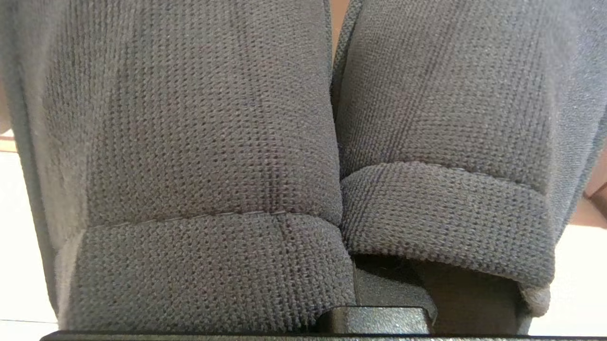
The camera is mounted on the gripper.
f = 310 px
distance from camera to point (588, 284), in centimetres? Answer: 83.9
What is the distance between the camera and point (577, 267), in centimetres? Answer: 87.4
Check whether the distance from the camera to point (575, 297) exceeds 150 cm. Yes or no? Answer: No.
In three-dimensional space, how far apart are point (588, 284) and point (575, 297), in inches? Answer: 2.9
